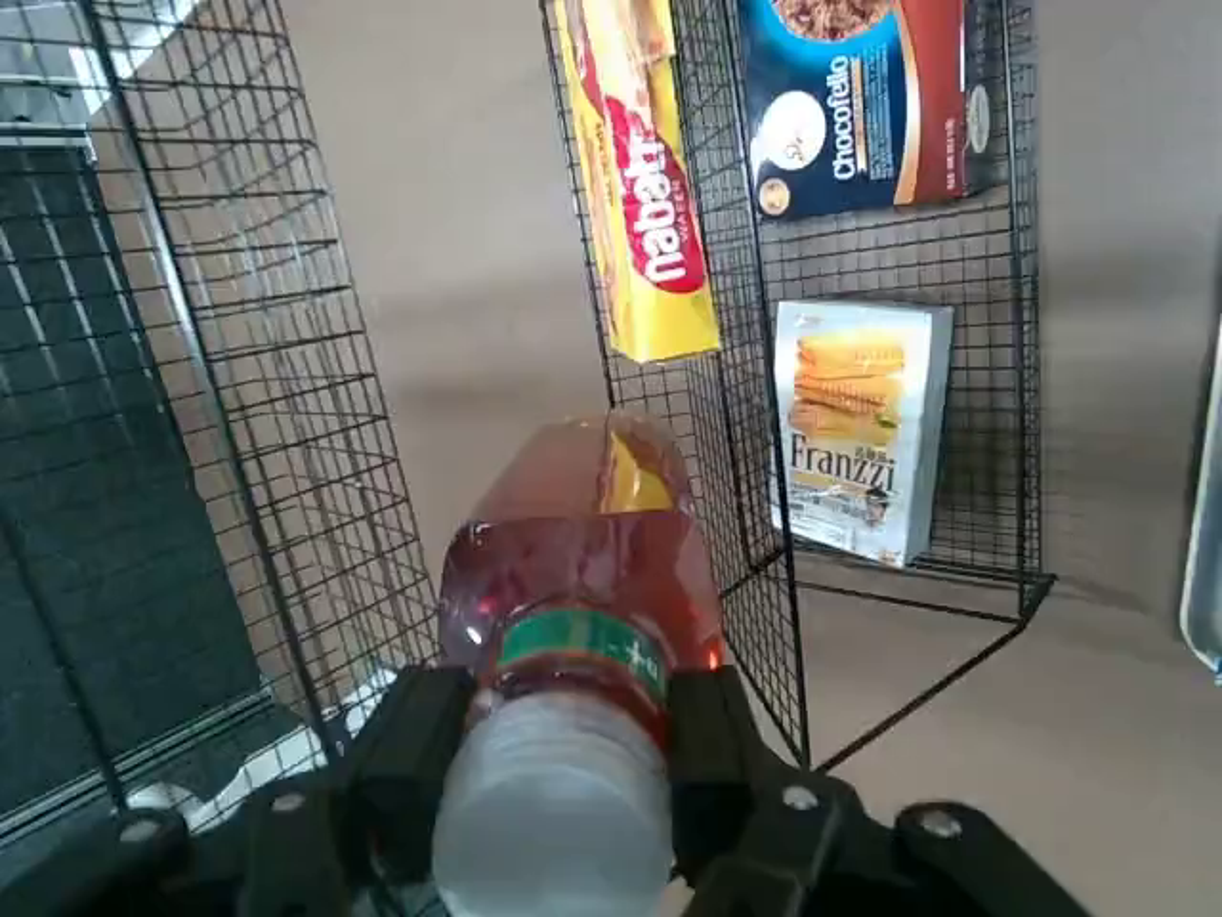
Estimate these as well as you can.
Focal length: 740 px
How about the Franzzi box at pixel column 860, row 430, does it exceed 5.1 centimeters across? (Y/N)
Y
Is the Chocotello box at pixel column 860, row 98 or is the long yellow packet the farther one from the camera? Tell me briefly.
The Chocotello box is deeper.
Need to know how long the Franzzi box at pixel column 860, row 430 is before moving on. Tell me briefly.
About 15.9 centimeters, I think.
